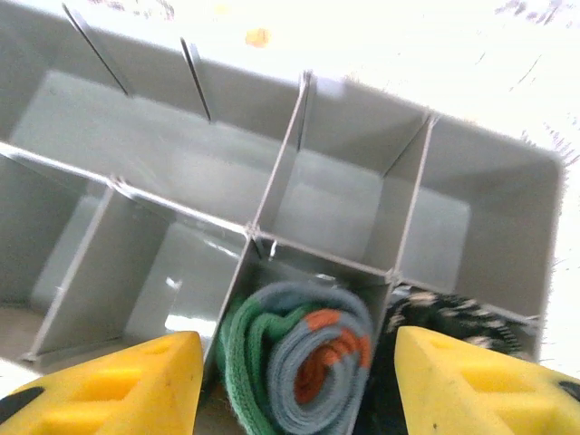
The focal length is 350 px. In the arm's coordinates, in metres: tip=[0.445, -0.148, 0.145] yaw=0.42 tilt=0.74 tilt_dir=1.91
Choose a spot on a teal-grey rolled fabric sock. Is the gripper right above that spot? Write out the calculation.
Teal-grey rolled fabric sock: pixel (299, 363)
Where the gripper would land: (296, 343)
Offset right in the image ≈ 0.001 m
Offset up in the image ≈ -0.006 m
Image right, in the arm's axes = (cos(yaw), sin(yaw)) = (cos(0.42), sin(0.42)) = (0.913, 0.408)
Image up, in the arm's axes = (-sin(yaw), cos(yaw)) = (-0.408, 0.913)
Move = offset right · image right + offset up · image up = 0.001 · (0.913, 0.408) + (-0.006) · (-0.408, 0.913) = (0.003, -0.005) m
Target = tip + move = (0.445, -0.148) + (0.003, -0.005) = (0.448, -0.153) m
Length of the move = √(0.003² + (-0.005)²) = 0.006 m
Lined up (within 0.02 m)? 0.006 < 0.02, so yes
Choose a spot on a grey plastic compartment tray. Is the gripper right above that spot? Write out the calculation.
Grey plastic compartment tray: pixel (489, 181)
Where the gripper would land: (296, 343)
Offset right in the image ≈ 0.109 m
Offset up in the image ≈ 0.078 m
Image right, in the arm's axes = (cos(yaw), sin(yaw)) = (cos(0.42), sin(0.42)) = (0.913, 0.408)
Image up, in the arm's axes = (-sin(yaw), cos(yaw)) = (-0.408, 0.913)
Move = offset right · image right + offset up · image up = 0.109 · (0.913, 0.408) + 0.078 · (-0.408, 0.913) = (0.068, 0.116) m
Target = tip + move = (0.445, -0.148) + (0.068, 0.116) = (0.513, -0.032) m
Length of the move = √(0.068² + 0.116²) = 0.134 m
Lined up (within 0.02 m)? 0.134 ≥ 0.02, so no
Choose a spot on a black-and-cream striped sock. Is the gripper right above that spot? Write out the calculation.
Black-and-cream striped sock: pixel (453, 318)
Where the gripper would land: (296, 343)
Offset right in the image ≈ 0.059 m
Offset up in the image ≈ 0.007 m
Image right, in the arm's axes = (cos(yaw), sin(yaw)) = (cos(0.42), sin(0.42)) = (0.913, 0.408)
Image up, in the arm's axes = (-sin(yaw), cos(yaw)) = (-0.408, 0.913)
Move = offset right · image right + offset up · image up = 0.059 · (0.913, 0.408) + 0.007 · (-0.408, 0.913) = (0.051, 0.030) m
Target = tip + move = (0.445, -0.148) + (0.051, 0.030) = (0.496, -0.118) m
Length of the move = √(0.051² + 0.030²) = 0.059 m
Lined up (within 0.02 m)? 0.059 ≥ 0.02, so no
